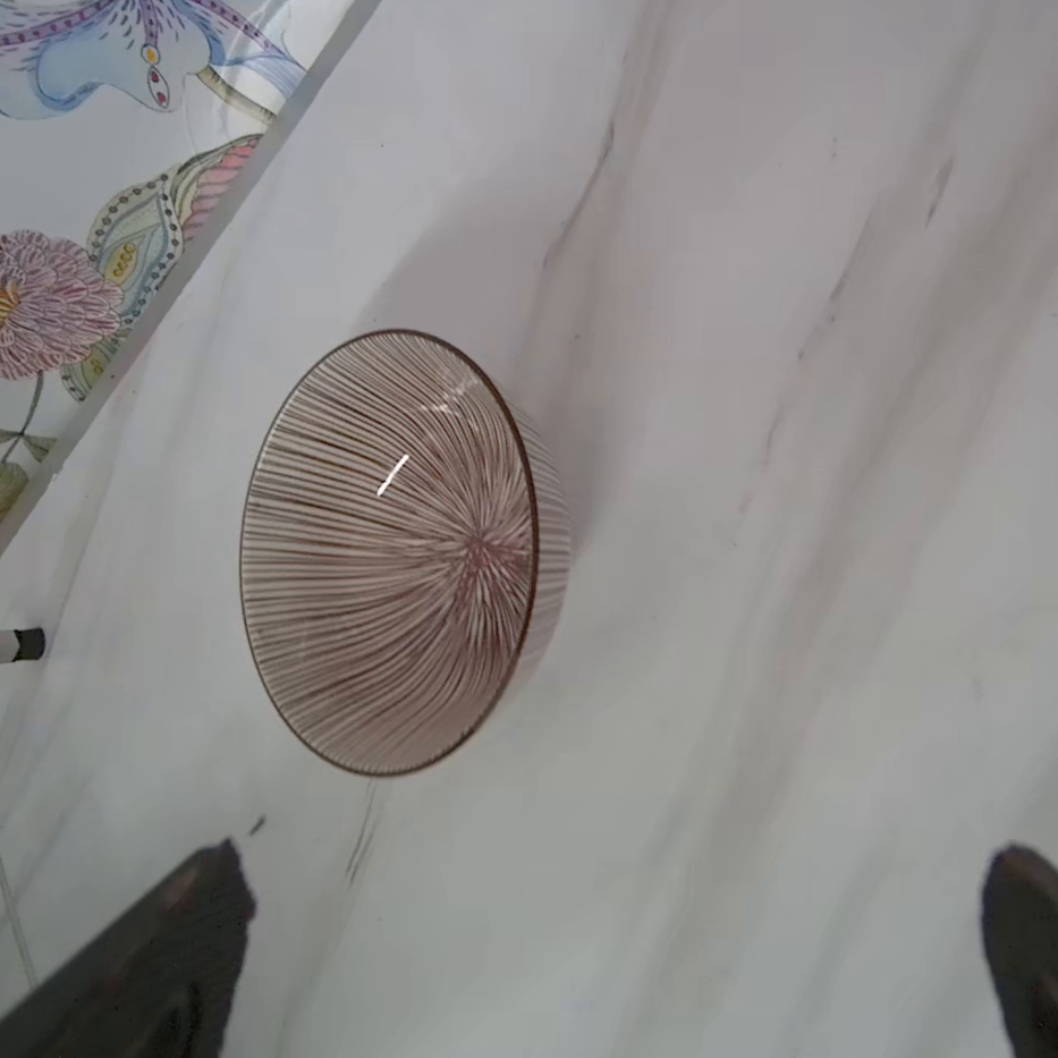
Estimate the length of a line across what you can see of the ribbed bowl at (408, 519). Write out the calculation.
Actual size ≈ 10.7 cm
Opposite edges: (268, 692), (514, 410)
Size in the image = sqrt((514 - 268)^2 + (692 - 410)^2) = 374 px
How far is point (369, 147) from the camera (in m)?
0.32
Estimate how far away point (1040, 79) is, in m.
0.19
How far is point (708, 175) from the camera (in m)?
0.24
